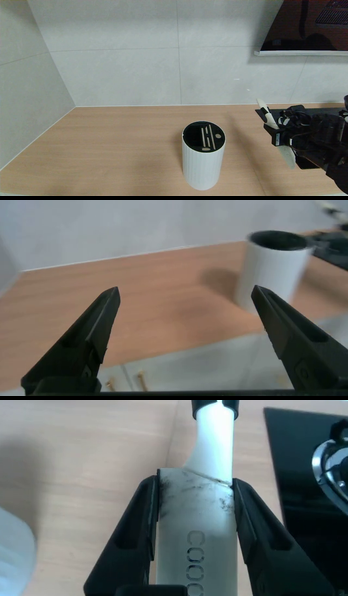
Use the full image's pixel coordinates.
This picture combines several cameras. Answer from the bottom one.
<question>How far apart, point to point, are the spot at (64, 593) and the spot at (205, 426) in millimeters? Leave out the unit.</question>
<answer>253</answer>
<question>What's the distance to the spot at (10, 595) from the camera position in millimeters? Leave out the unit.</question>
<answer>235</answer>
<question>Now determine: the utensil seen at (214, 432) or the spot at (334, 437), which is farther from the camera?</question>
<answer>spot at (334, 437)</answer>
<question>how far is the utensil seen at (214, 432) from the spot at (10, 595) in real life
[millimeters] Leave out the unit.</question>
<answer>270</answer>
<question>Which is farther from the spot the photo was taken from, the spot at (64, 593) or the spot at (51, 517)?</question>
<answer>spot at (51, 517)</answer>
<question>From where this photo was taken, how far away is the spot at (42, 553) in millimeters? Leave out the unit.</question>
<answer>281</answer>
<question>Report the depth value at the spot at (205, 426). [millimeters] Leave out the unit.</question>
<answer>118</answer>
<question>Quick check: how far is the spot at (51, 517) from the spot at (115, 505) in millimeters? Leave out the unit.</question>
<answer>90</answer>
